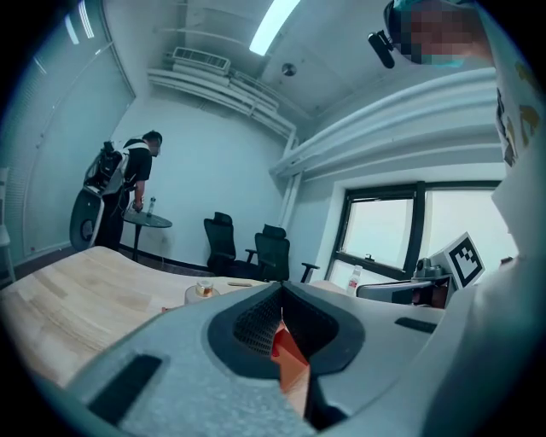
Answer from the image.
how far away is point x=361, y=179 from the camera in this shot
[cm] 127.3 centimeters
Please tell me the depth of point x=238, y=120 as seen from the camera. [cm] 190.4 centimeters
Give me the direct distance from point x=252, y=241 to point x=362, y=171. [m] 1.861 meters
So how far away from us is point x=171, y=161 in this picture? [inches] 58.7 inches
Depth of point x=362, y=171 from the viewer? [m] 1.225 meters
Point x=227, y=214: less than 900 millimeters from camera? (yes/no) No
